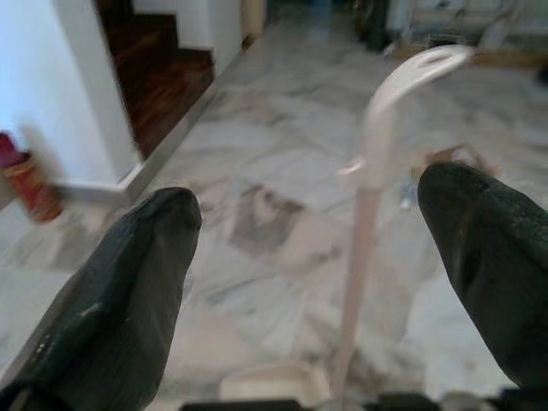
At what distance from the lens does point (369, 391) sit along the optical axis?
2.604 feet

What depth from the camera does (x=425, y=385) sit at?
804 millimetres

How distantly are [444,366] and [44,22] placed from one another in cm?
131.4

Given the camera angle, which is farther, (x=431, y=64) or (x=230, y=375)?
(x=230, y=375)

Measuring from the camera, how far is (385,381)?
0.81 m

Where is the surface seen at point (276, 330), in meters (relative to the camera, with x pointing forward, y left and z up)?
(0.888, -0.008, -0.331)

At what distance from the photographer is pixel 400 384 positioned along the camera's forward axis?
0.81 m

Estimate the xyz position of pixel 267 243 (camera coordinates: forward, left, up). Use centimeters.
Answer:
(110.9, 2.0, -13.3)

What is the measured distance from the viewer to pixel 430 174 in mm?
100

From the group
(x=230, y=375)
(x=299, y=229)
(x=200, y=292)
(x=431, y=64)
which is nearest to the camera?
(x=431, y=64)

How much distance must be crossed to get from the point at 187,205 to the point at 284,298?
89.9 centimetres

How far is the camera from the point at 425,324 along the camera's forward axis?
0.91 m

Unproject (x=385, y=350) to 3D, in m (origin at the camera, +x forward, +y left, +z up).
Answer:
(0.858, -0.279, -0.370)

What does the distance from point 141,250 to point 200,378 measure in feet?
2.80

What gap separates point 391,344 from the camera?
869 mm

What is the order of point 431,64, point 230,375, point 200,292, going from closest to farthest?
1. point 431,64
2. point 230,375
3. point 200,292

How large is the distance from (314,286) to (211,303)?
11.52 inches

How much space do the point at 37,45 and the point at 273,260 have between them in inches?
34.44

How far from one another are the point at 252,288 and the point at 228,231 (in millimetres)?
241

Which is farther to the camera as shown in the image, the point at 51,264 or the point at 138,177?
the point at 138,177

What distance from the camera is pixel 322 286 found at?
3.235ft

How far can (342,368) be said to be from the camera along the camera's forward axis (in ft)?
1.79

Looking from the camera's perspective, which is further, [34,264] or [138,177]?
[138,177]
